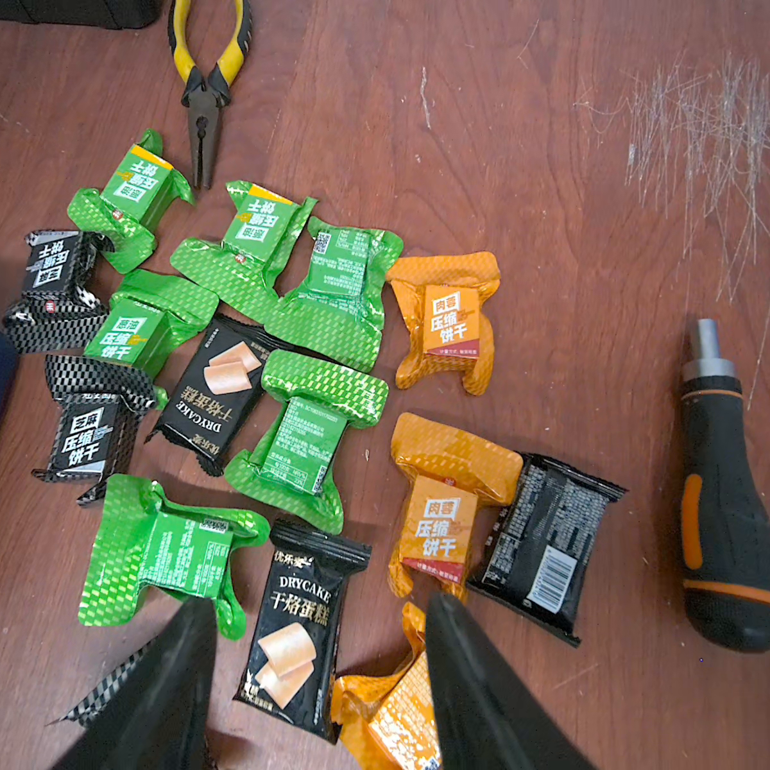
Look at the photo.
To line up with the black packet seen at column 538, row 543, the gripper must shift right.
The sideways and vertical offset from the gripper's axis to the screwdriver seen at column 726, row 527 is 7.2 inches right and 2.3 inches down.
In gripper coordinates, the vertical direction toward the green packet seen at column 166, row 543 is down.
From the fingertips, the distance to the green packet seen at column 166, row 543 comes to 5.8 inches.
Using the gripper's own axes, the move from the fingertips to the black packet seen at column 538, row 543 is 4.0 inches right, 2.9 inches down and 3.7 inches forward.
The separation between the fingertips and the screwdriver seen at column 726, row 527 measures 8.3 inches.
